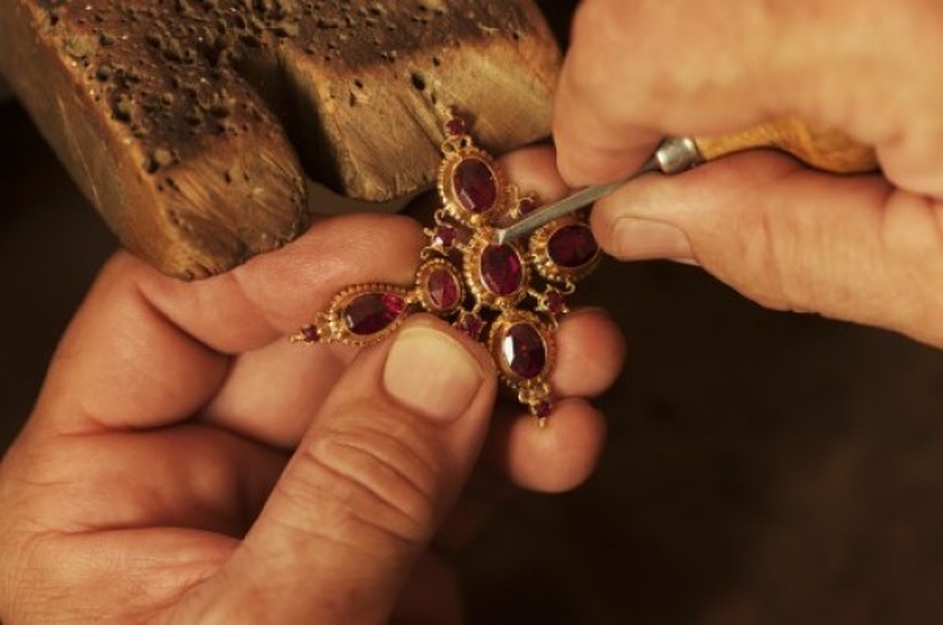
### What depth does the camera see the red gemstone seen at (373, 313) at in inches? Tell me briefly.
Roughly 9.9in from the viewpoint.

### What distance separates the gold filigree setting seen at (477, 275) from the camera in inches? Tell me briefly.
It's about 10.0in away.

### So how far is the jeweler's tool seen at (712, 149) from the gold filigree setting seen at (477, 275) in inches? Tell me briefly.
About 1.8in.

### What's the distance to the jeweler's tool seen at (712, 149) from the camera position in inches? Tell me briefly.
About 9.1in.

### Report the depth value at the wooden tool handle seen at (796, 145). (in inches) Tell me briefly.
Roughly 8.9in.

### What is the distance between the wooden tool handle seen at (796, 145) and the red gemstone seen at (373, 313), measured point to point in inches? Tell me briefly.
Around 2.8in.

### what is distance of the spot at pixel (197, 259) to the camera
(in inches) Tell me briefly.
It's roughly 8.9in from the lens.

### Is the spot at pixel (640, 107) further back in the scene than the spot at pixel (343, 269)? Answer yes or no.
No.

